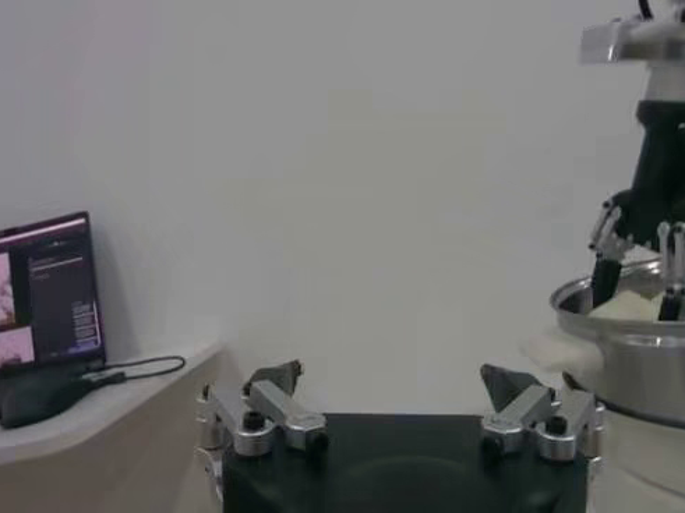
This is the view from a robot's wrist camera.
distance from camera to point (105, 395)?
(A) 54.7 centimeters
(B) 89.5 centimeters
A
Depth of point (415, 278) from the viewer?
(A) 37.1 centimeters
(B) 71.0 centimeters
(C) 135.9 centimeters
B
Estimate depth: point (170, 80).
(A) 317.8 centimeters
(B) 36.7 centimeters
(C) 154.8 centimeters
(D) 75.4 centimeters
D
What's the distance from my viewpoint to point (56, 96)?
(A) 33.4 centimeters
(B) 78.6 centimeters
(C) 21.8 centimeters
(D) 51.2 centimeters
B
please estimate depth for point (136, 268)
(A) 49.3 centimeters
(B) 78.0 centimeters
(C) 31.1 centimeters
(D) 19.7 centimeters
B
How far off is point (209, 194) from whoever took this picture?
(A) 19.7 centimeters
(B) 38.6 centimeters
(C) 75.4 centimeters
C
What depth would a depth sensor at the camera report for point (83, 314)?
(A) 309.8 centimeters
(B) 152.4 centimeters
(C) 74.9 centimeters
C
Point (209, 194) from point (83, 314), distance?
(A) 47.2 centimeters
(B) 27.4 centimeters
(C) 15.9 centimeters
B
